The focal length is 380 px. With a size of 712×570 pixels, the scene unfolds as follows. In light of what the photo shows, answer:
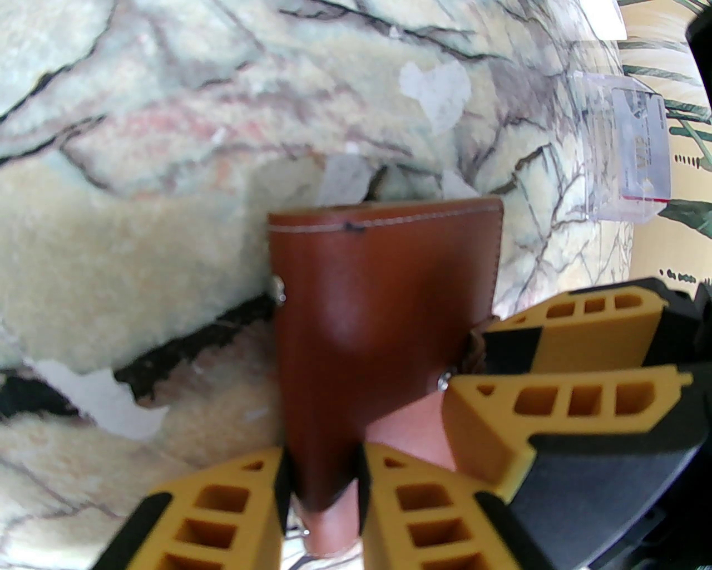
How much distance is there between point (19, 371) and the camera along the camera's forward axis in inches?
2.01

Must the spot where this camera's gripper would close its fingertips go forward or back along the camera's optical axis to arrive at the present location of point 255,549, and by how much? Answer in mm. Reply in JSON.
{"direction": "back", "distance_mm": 44}

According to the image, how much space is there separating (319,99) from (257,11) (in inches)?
1.03

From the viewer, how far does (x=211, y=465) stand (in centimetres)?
7.9

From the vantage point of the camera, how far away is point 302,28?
72mm

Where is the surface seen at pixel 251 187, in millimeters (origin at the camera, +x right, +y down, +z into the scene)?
(-15, -18, 74)

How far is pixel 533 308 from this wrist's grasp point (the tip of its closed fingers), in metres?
0.08

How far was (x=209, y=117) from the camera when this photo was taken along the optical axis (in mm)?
65

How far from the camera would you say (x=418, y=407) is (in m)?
0.10

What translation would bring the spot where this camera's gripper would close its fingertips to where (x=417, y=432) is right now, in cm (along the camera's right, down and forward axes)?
(3.3, 0.1, 0.9)

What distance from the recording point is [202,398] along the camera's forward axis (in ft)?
0.25

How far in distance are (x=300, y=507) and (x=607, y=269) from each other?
1.162 feet

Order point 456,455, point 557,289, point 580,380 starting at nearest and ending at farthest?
point 580,380
point 456,455
point 557,289

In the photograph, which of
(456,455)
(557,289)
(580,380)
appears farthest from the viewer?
(557,289)

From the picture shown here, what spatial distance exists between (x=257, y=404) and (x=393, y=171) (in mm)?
68

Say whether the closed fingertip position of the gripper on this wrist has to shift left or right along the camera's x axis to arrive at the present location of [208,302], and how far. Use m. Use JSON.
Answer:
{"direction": "left", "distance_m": 0.018}

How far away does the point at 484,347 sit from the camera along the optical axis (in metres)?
0.10

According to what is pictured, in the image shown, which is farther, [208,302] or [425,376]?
[425,376]

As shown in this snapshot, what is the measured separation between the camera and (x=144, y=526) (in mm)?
48

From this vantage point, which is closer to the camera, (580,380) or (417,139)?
(580,380)

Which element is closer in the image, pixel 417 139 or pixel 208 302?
pixel 208 302

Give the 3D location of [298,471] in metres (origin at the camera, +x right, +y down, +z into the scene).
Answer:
(-0.006, 0.048, 0.080)

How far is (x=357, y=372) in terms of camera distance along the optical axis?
78 mm

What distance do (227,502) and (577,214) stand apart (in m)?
0.24

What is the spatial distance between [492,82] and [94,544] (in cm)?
19.9

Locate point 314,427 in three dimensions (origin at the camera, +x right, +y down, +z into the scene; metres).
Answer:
(-0.002, 0.033, 0.076)

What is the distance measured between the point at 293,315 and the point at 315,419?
2.4cm
